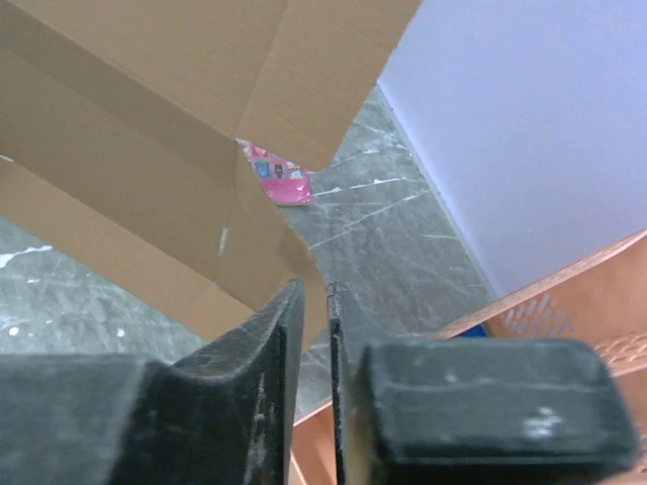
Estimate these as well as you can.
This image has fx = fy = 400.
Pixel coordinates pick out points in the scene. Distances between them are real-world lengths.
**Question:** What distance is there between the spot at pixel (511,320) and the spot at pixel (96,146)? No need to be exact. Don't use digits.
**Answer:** Four hundred eighty-seven millimetres.

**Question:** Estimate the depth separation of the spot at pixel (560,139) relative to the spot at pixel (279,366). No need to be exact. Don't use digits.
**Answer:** Three hundred eighty-seven millimetres.

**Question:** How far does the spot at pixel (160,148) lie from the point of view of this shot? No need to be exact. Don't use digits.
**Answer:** Two hundred eighty-four millimetres.

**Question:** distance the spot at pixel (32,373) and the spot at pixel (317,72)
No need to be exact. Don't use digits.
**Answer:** One hundred ninety millimetres.

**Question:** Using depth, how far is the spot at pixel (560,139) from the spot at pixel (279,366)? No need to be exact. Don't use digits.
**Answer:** Five hundred millimetres.

